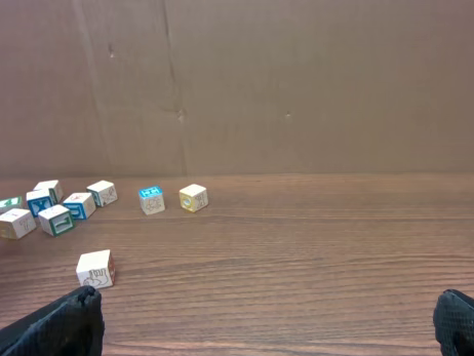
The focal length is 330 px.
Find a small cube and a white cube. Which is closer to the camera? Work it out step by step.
Small cube: pixel (56, 222), depth ≈ 45.3 cm
White cube: pixel (102, 190), depth ≈ 52.3 cm
Comparison: 45.3 < 52.3
Closer: small cube
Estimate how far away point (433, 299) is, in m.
0.340
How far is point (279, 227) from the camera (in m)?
0.469
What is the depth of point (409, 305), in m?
0.333
